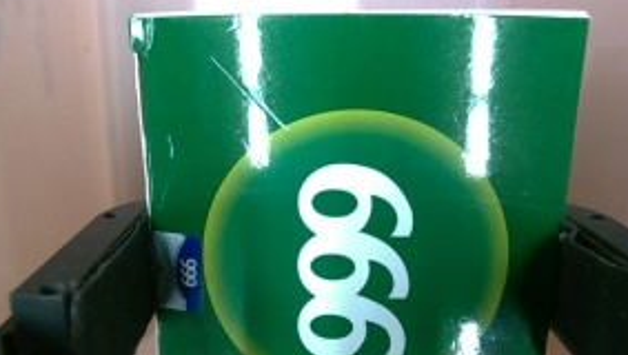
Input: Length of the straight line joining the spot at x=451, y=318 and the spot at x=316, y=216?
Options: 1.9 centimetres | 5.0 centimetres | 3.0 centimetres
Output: 3.0 centimetres
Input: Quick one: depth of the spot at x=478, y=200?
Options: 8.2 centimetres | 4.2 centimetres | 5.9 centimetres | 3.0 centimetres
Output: 8.2 centimetres
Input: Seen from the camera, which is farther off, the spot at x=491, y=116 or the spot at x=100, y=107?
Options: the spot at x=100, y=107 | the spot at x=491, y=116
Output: the spot at x=100, y=107
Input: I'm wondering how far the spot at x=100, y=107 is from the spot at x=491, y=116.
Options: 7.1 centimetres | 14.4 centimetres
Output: 14.4 centimetres
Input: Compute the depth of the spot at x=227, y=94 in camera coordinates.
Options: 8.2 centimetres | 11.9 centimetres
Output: 8.2 centimetres
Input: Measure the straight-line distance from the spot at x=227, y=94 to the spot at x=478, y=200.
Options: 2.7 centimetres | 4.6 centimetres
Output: 4.6 centimetres
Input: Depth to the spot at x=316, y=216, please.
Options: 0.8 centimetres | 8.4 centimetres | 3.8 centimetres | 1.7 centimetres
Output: 8.4 centimetres
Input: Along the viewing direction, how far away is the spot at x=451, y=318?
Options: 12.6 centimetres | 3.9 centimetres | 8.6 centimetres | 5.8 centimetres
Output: 8.6 centimetres
